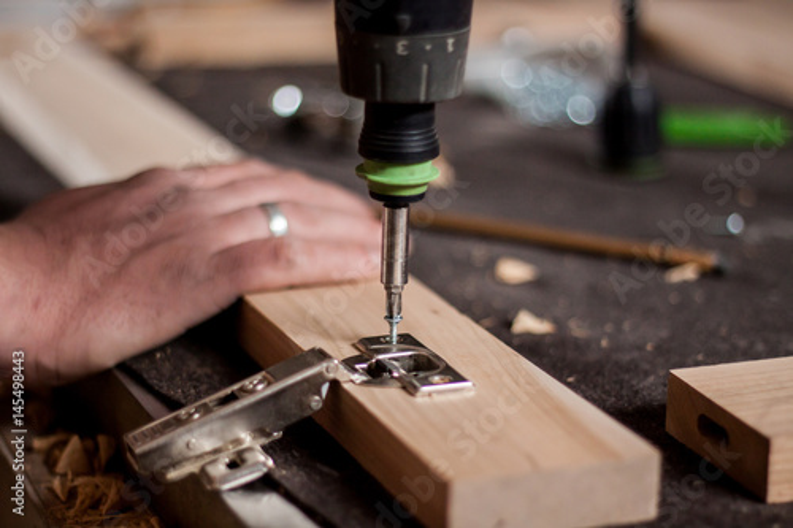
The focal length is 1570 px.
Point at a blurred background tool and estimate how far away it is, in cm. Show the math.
Pixel: (573, 241)
Endpoints: (414, 225), (722, 264)
Size in the image = √((722 - 414)² + (264 - 225)²) = 310 px
Real size ≈ 16.9 cm
Depth = focal length × real size / size in the image = 1570 × 16.9 / 310 = 85.6 cm
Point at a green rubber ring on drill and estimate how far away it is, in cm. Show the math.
Pixel: (397, 178)
Endpoints: (356, 173), (435, 178)
Size in the image = √((435 - 356)² + (178 - 173)²) = 79 px
Real size ≈ 3.0 cm
Depth = focal length × real size / size in the image = 1570 × 3.0 / 79 = 59.6 cm
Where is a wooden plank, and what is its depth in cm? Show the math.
Pixel: (463, 435)
Endpoints: (245, 305), (654, 514)
Size in the image = √((654 - 245)² + (514 - 305)²) = 459 px
Real size ≈ 16.9 cm
Depth = focal length × real size / size in the image = 1570 × 16.9 / 459 = 57.8 cm
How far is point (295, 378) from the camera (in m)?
0.60
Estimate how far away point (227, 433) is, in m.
0.60
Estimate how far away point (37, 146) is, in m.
1.01
